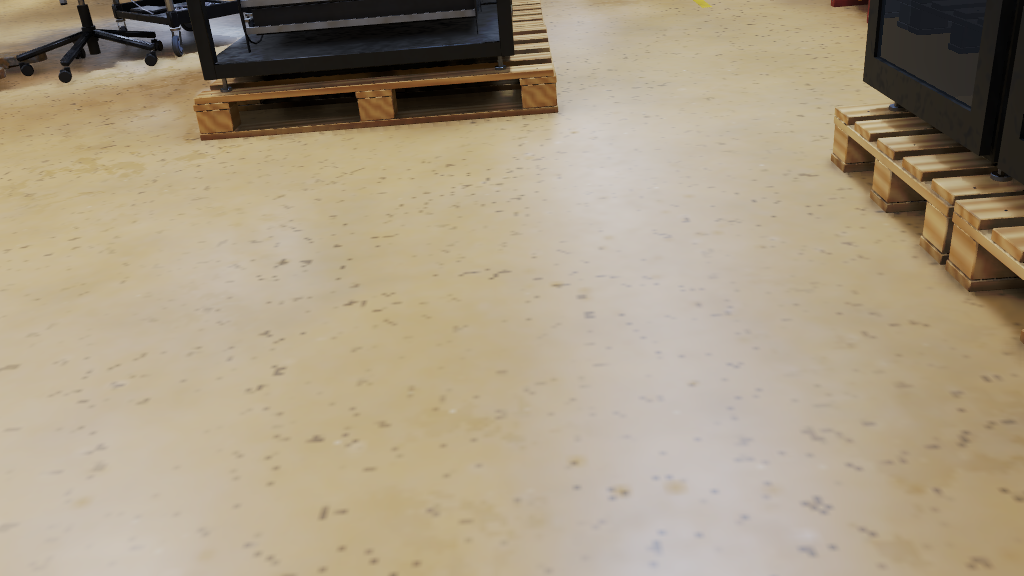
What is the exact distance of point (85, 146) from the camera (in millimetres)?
3075

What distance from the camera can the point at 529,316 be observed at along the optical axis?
1.703 metres

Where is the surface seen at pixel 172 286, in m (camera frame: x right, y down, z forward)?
(-0.737, -0.003, 1.959)

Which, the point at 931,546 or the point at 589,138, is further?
the point at 589,138

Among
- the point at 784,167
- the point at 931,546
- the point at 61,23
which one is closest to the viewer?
the point at 931,546

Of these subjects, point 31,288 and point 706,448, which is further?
point 31,288

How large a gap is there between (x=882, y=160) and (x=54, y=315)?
181.2 cm

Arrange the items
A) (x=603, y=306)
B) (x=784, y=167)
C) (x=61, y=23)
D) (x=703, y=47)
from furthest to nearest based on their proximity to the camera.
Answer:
(x=61, y=23) > (x=703, y=47) > (x=784, y=167) > (x=603, y=306)

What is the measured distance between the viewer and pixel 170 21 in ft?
14.485

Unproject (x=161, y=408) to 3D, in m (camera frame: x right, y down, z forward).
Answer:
(-0.587, 0.202, 1.510)

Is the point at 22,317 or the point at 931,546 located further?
the point at 22,317

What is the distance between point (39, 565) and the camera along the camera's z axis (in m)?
1.182

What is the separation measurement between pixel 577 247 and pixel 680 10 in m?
2.975

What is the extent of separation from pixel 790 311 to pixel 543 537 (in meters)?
0.728

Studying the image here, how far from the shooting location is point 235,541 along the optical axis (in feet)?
3.918

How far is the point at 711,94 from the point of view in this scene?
304.4 centimetres

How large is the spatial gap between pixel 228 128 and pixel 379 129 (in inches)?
20.02

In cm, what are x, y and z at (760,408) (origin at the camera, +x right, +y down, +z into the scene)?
(37.8, 18.4, 137.4)

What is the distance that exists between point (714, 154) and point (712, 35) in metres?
1.659

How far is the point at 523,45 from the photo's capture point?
10.894 ft

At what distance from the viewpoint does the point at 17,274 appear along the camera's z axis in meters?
2.090

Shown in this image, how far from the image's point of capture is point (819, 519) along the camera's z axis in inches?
45.06

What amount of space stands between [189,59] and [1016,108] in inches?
151.03
